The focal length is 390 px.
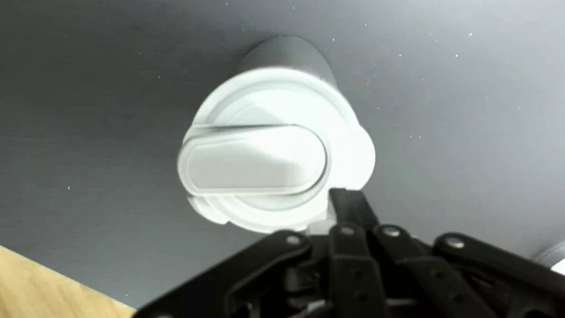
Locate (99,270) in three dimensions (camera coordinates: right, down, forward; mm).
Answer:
(-243, 148, 510)

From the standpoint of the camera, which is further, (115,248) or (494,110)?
(115,248)

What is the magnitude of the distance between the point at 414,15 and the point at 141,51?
27.9cm

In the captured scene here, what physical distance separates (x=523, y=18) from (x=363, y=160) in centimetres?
30.8

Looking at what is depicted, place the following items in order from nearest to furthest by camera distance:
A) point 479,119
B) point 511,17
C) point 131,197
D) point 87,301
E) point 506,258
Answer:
point 506,258 → point 511,17 → point 479,119 → point 131,197 → point 87,301

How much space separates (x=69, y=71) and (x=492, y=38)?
0.44 m

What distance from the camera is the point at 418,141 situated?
43.5 cm

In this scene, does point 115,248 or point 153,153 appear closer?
point 153,153

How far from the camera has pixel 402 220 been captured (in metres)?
0.47

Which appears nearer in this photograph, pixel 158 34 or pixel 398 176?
pixel 158 34

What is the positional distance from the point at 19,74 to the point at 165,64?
0.527 feet

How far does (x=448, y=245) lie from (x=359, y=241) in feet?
0.09

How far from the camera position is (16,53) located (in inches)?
16.26

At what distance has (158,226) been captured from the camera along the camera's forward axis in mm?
484

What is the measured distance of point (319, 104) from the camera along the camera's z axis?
0.18 metres

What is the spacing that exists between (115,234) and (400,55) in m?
0.40

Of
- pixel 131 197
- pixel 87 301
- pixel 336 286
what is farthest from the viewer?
pixel 87 301

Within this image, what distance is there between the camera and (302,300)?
0.12m

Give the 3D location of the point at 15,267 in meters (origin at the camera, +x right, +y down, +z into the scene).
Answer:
(-0.988, 0.404, 1.417)

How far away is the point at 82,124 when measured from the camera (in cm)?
43.9

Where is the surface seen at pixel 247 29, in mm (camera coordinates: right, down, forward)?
(-35, -131, 398)

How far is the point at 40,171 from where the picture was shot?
461 mm

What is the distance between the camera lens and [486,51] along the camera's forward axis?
0.40 metres
